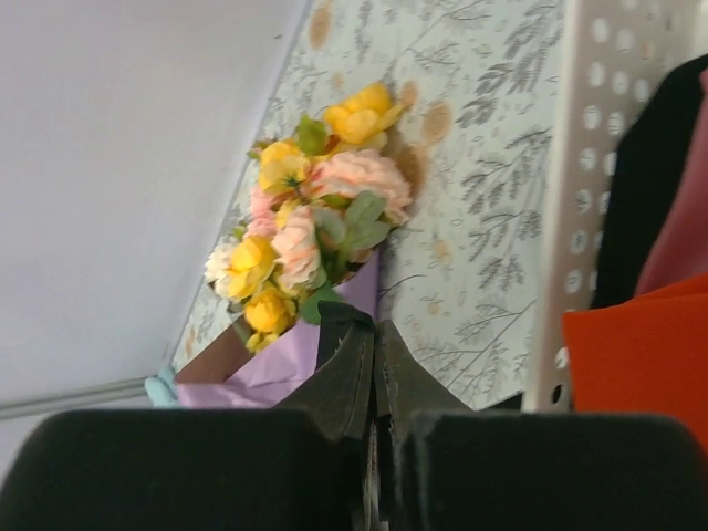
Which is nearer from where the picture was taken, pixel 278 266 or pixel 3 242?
pixel 278 266

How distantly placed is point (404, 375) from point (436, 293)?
248mm

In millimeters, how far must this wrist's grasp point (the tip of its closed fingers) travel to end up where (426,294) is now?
201

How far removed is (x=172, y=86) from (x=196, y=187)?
0.517ft

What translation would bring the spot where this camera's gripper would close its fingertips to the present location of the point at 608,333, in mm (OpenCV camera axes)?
(68, 0, -12)

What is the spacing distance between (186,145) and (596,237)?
53.1cm

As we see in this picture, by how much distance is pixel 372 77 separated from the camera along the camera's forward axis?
1.285 feet

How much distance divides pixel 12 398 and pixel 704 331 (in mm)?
1117

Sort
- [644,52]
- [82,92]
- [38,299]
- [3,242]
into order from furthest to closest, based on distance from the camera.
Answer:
[38,299] > [3,242] > [82,92] > [644,52]

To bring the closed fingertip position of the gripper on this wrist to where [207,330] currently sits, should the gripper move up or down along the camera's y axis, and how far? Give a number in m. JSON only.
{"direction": "down", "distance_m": 0.083}

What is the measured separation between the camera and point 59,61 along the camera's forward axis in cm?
46.4

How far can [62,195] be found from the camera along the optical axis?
59.1 cm

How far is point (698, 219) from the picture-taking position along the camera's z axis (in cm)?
12.9

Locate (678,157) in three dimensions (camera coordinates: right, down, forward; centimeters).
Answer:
(11.0, -3.6, 15.5)

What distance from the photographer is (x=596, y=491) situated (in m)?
0.03

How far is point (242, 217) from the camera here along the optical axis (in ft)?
2.07

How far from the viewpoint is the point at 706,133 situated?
131mm

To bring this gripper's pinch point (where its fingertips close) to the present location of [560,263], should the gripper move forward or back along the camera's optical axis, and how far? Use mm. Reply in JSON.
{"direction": "forward", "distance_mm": 20}

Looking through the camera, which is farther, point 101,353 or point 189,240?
point 101,353

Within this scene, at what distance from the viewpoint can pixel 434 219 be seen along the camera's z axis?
1.104 ft

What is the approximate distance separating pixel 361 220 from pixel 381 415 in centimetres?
26.3

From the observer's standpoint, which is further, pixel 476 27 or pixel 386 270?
pixel 386 270

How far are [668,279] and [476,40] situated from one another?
222 millimetres

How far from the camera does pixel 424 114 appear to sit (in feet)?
1.12

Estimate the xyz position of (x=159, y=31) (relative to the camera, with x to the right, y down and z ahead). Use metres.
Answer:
(-0.188, -0.227, 0.474)

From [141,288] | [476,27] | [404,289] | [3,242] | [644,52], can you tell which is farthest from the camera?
[141,288]

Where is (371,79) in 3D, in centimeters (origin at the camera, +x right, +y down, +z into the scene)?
(1.5, -15.3, 39.3)
